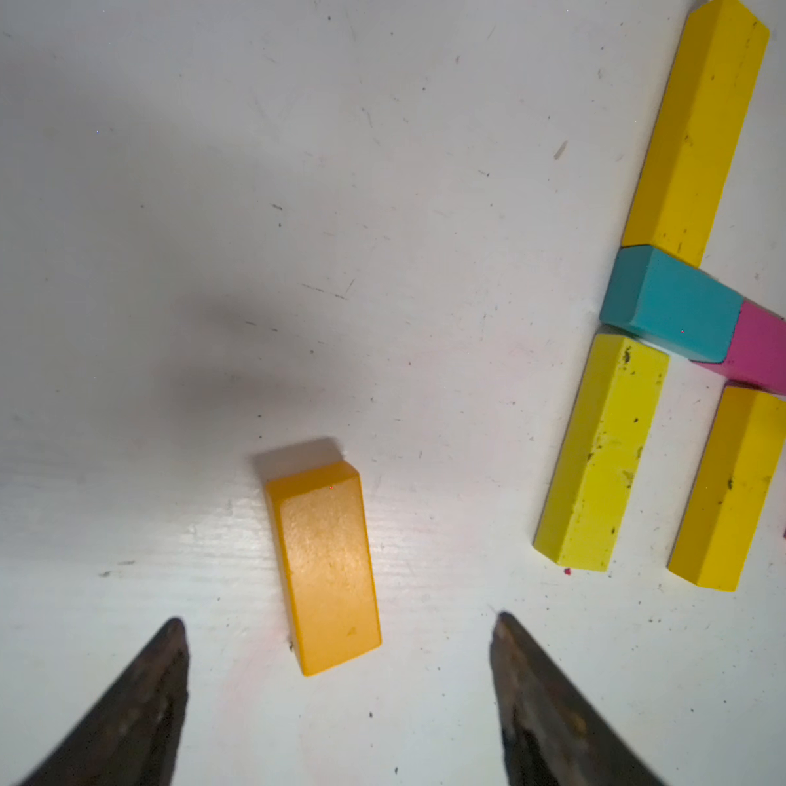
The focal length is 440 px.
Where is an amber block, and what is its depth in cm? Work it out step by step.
Location: (325, 565)
Endpoints: (309, 471), (347, 660)
Size in the image = √((347 − 309)² + (660 − 471)²) = 193 px
True size ≈ 6.2 cm
Distance = focal length × true size ÷ size in the image = 440 × 6.2 ÷ 193 = 14.1 cm
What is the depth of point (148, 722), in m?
0.075
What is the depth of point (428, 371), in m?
0.159
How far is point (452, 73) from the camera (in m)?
0.147
